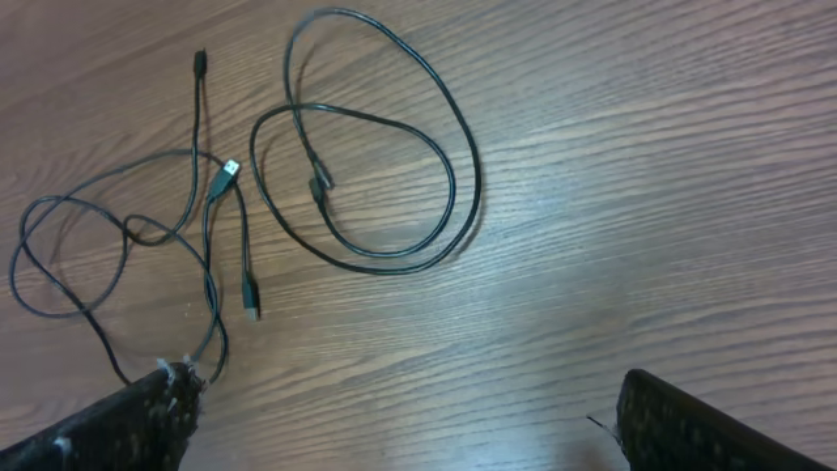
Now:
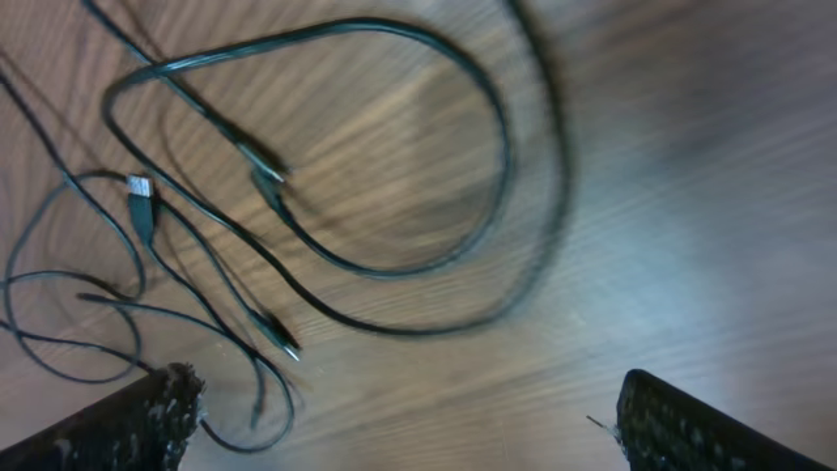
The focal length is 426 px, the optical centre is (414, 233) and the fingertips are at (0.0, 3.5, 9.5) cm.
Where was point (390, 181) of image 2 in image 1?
[385, 206]
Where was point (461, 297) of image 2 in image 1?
[395, 288]
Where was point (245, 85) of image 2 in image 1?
[333, 138]
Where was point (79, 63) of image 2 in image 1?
[246, 98]
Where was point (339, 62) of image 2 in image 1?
[388, 143]
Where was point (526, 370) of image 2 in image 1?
[417, 356]
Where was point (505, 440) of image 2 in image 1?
[377, 425]
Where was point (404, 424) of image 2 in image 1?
[303, 404]
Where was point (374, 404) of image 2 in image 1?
[287, 382]
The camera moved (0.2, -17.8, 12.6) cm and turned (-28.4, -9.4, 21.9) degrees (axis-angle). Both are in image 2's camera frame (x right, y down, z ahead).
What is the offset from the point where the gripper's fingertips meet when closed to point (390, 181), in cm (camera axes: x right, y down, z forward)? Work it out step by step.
In image 1: (385, 206)
Lens distortion: small
Corrected for the turn = (385, 206) rotated by (28.4, 9.4, -21.9) degrees = (401, -26)
Parallax in y = -26 - 181 = -207 px
Pixels from centre = -26 - 233 = -259 px
Depth = (focal length * move down - pixels from centre * move ahead) / parallax = (426 * (-17.8) - (-259) * 12.6) / (-207) = (-7582.8 - (-3263.4)) / (-207) = -4319.4 / (-207) = 20.9 cm
Right of the camera = (x - centre x) * depth / focal length = (390 - 414) * 20.9 / 426 = -1.2 cm
Down from the camera = (y - centre y) * depth / focal length = (181 - 233) * 20.9 / 426 = -2.6 cm
Offset = (right, down, depth) - fingertips = (-1.2, -2.6, 20.9) - (0.0, 3.5, 9.5) = (-1.2, -6.1, 11.4) cm
Between the fingers? no
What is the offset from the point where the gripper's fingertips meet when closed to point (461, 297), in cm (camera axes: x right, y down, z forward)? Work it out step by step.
In image 1: (395, 288)
Lens distortion: small
Corrected for the turn = (395, 288) rotated by (28.4, 9.4, -21.9) degrees = (447, 63)
Parallax in y = 63 - 297 = -234 px
Pixels from centre = 63 - 233 = -170 px
Depth = (focal length * move down - pixels from centre * move ahead) / parallax = (426 * (-17.8) - (-170) * 12.6) / (-234) = (-7582.8 - (-2142)) / (-234) = -5440.8 / (-234) = 23.3 cm
Right of the camera = (x - centre x) * depth / focal length = (461 - 414) * 23.3 / 426 = 2.6 cm
Down from the camera = (y - centre y) * depth / focal length = (297 - 233) * 23.3 / 426 = 3.5 cm
Offset = (right, down, depth) - fingertips = (2.6, 3.5, 23.3) - (0.0, 3.5, 9.5) = (2.6, 0.0, 13.8) cm
Between the fingers? no
